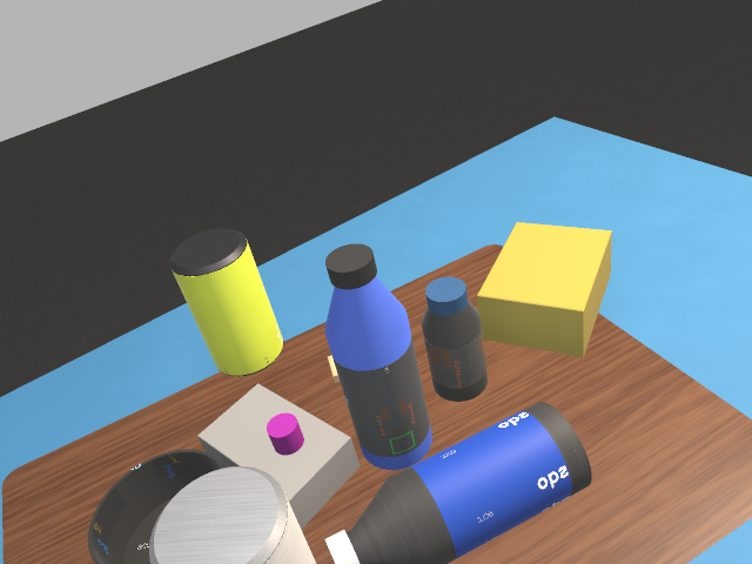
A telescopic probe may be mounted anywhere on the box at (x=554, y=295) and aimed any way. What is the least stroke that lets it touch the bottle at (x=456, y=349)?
2.9 cm
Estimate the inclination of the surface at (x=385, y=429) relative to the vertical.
0 deg
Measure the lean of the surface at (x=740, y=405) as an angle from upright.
89 deg
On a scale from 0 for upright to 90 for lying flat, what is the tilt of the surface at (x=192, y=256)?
90 deg
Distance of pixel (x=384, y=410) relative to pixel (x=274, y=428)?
8.2 cm
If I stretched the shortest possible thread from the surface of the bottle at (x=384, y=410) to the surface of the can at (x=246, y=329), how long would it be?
12.3 cm
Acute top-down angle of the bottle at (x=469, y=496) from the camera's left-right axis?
24 deg
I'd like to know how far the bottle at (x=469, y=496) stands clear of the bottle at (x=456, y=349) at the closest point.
6.2 cm
